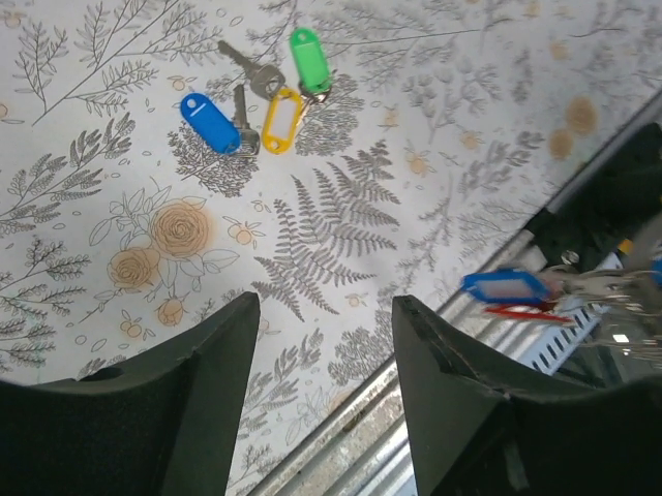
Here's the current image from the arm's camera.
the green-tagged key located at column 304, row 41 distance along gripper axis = 0.235 meters
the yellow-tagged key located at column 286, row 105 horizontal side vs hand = left
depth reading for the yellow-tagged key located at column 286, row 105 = 0.297 meters
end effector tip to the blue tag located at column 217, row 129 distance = 0.186 meters
